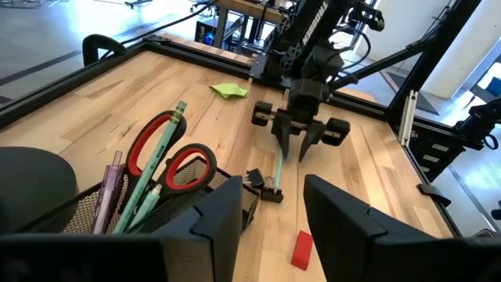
Query: you need to point at the scissors - up or down in your camera picture?
Result: down
Query: What's the approach distance from the fingertips to the purple pen? I need it in centimetres. Roughly is fine. Digits only.
Result: 9
Query: Going by the picture from the wrist, should the gripper shift up or shift down to point at the black plastic organizer at (70, 218)?
Result: down
